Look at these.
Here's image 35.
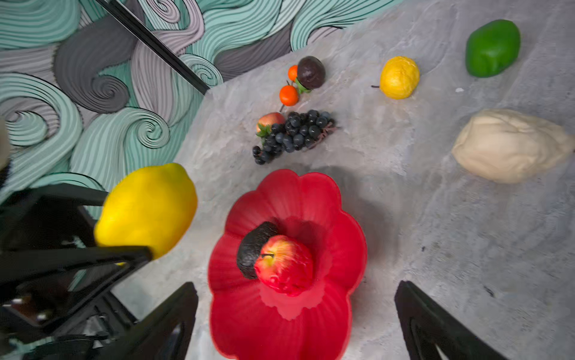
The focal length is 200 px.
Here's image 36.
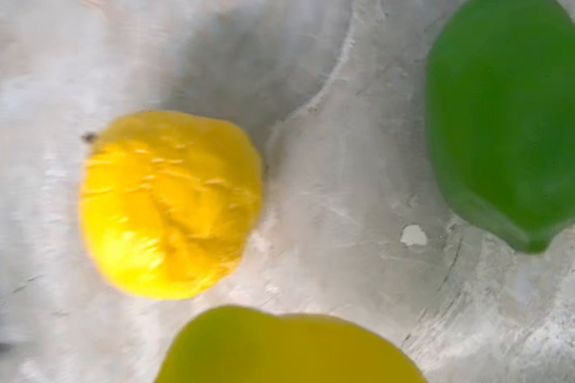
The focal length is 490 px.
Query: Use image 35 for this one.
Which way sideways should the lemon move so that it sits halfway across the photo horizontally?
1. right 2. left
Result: 1.
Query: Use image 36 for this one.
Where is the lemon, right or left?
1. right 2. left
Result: 2.
